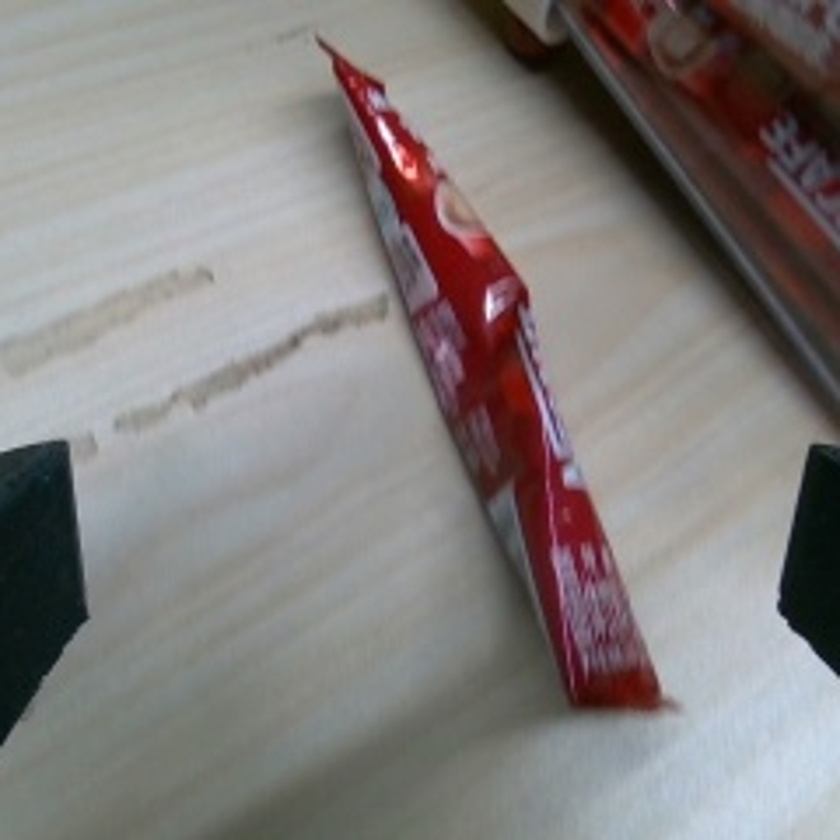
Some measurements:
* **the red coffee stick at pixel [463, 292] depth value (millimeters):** 146
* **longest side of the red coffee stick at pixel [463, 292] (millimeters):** 119
